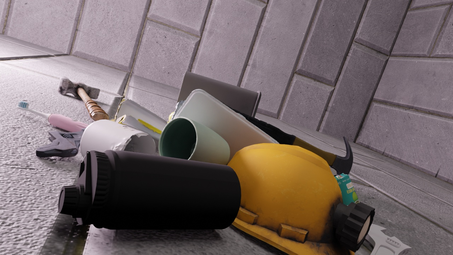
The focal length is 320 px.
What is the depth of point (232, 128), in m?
0.604
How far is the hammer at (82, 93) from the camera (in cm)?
89.1
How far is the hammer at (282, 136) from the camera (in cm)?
72.2
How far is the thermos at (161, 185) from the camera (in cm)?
38.4
